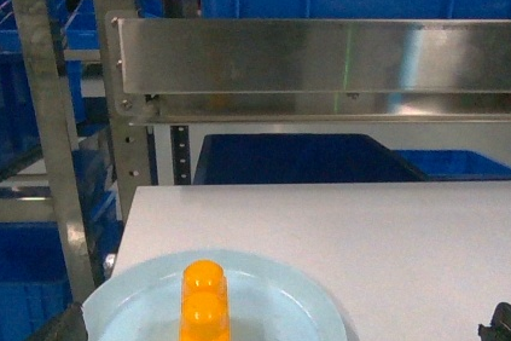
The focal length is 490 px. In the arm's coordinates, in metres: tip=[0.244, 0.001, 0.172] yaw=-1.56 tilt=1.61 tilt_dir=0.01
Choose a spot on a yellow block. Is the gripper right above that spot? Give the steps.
Yellow block: pixel (203, 334)
Going straight down, the gripper lands: below the picture
Gap right in the picture: about -0.028 m
Gap up in the picture: about 0.141 m
Picture right, in the arm's axes = (cos(yaw), sin(yaw)) = (cos(-1.56), sin(-1.56)) = (0.011, -1.000)
Picture up, in the arm's axes = (-sin(yaw), cos(yaw)) = (1.000, 0.011)
Move = gap right * picture right + gap up * picture up = -0.028 * (0.011, -1.000) + 0.141 * (1.000, 0.011) = (0.141, 0.030) m
Target = tip + move = (0.244, 0.001) + (0.141, 0.030) = (0.385, 0.031) m
Length of the move = sqrt(0.141^2 + 0.030^2) = 0.144 m
Lined up (within 0.02 m)? 0.144 >= 0.02, so no
